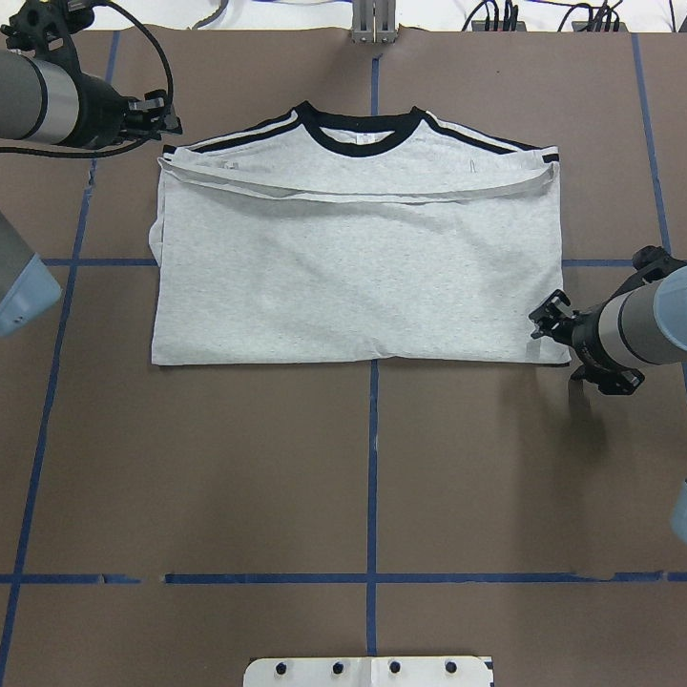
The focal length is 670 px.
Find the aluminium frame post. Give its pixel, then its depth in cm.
(374, 21), 99.2 cm
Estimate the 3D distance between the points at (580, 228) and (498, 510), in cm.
40.6
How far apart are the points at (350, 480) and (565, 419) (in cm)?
27.4
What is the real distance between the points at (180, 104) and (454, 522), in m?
0.71
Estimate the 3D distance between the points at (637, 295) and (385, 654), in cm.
46.0
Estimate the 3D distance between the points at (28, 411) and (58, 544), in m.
0.17
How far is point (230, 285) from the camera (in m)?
0.87
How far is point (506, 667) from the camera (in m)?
0.73
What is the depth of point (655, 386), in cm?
84.3
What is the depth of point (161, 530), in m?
0.77
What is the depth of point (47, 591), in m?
0.75
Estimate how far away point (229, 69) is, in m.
1.02
